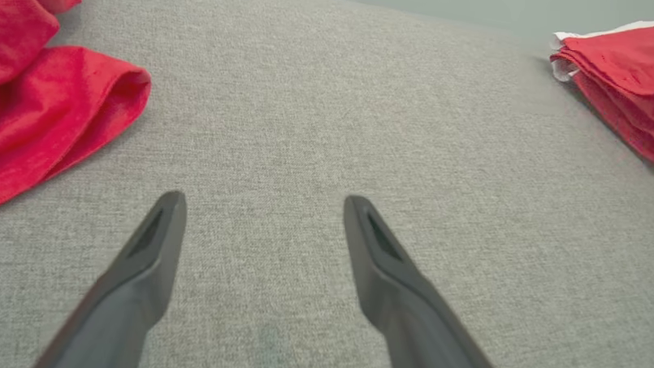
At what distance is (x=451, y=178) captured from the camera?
0.233 metres

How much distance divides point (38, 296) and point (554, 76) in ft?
1.394

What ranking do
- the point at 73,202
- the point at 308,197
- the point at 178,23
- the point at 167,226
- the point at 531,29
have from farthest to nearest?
the point at 531,29, the point at 178,23, the point at 308,197, the point at 73,202, the point at 167,226

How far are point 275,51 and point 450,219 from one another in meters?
0.146

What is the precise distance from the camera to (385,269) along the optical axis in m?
0.088

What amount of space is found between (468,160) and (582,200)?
0.079m

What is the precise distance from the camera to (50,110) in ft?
0.462

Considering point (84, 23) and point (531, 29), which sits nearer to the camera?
point (84, 23)

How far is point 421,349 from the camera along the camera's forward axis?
0.242 ft

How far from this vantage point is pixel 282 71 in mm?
243

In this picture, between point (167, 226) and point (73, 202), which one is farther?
point (73, 202)

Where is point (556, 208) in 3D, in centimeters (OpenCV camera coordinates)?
(13.0, 1.4, 25.3)

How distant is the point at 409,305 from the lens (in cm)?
8.1

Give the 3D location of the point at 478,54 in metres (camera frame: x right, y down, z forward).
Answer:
(0.126, -0.110, 0.364)

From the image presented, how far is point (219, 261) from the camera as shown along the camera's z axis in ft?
0.485

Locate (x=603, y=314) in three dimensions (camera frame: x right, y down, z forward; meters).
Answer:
(0.133, 0.064, 0.214)

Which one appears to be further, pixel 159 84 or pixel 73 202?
pixel 159 84

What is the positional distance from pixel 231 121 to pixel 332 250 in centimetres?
8.2

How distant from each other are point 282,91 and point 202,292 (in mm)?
132

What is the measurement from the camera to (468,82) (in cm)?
32.0

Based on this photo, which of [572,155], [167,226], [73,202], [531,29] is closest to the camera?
[167,226]

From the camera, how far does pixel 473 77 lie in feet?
1.078

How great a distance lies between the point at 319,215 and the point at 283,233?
21mm
